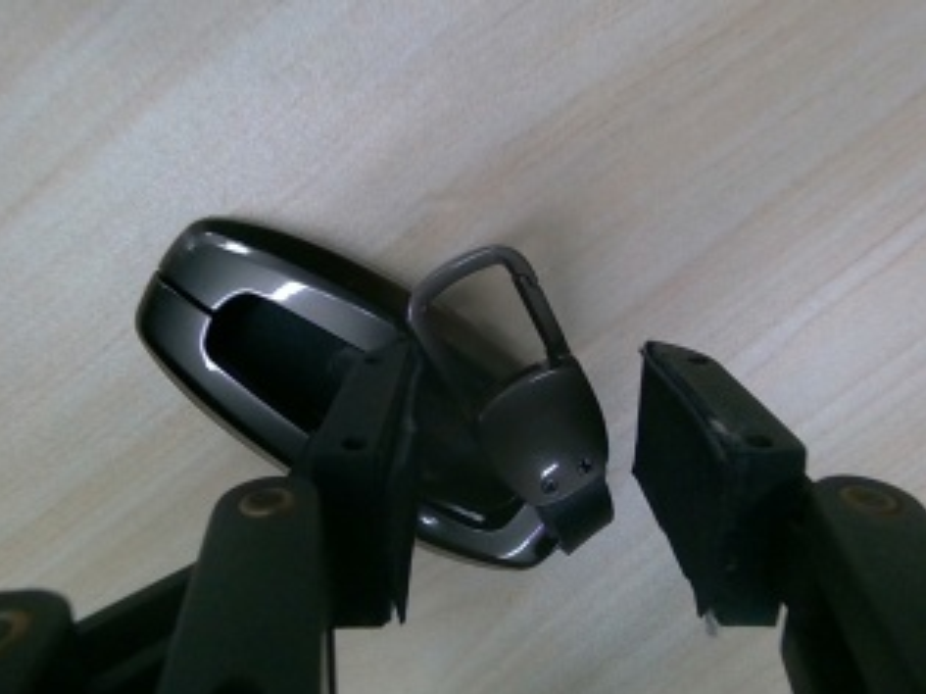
the dark glossy key fob seen at (536, 419) overall length: 4.5 centimeters
width (the dark glossy key fob seen at (536, 419)): 1.6 centimeters
